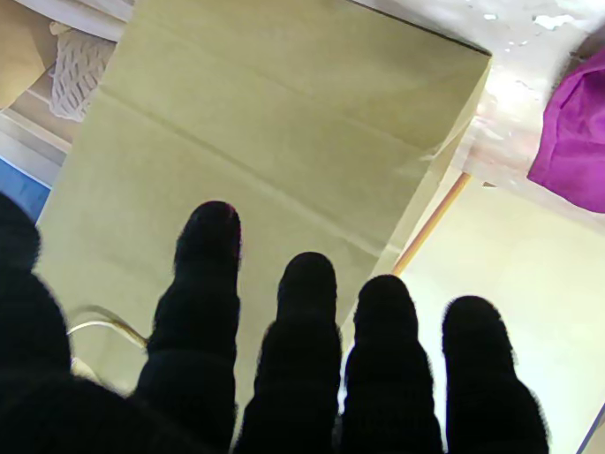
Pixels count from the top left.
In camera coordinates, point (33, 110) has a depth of 75.9 cm.
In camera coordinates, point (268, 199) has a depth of 26.8 cm.
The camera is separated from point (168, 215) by 28.4 cm.
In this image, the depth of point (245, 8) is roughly 28.2 cm.
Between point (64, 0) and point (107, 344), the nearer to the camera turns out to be point (107, 344).
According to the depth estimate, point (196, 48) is 28.9 cm from the camera.
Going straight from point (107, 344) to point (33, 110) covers 62.9 cm.
